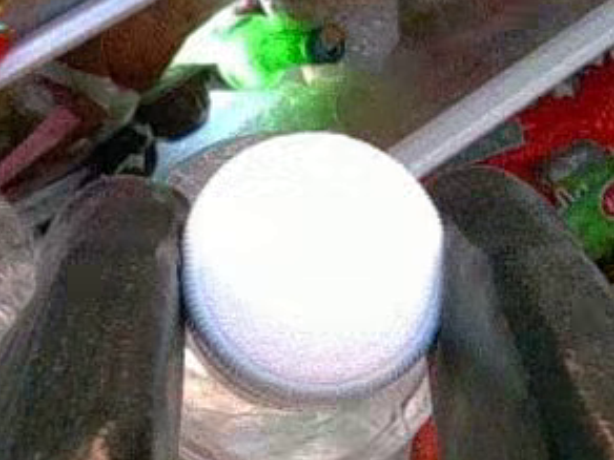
What is the depth value of the spot at pixel (572, 303)?

7 cm.

In this picture, how far from the camera is the cap at (312, 253)?

9 cm.

The spot at pixel (85, 284) further away than the spot at pixel (53, 43)?

No.

What's the distance to the spot at pixel (541, 305) from the camera position?

7 cm.

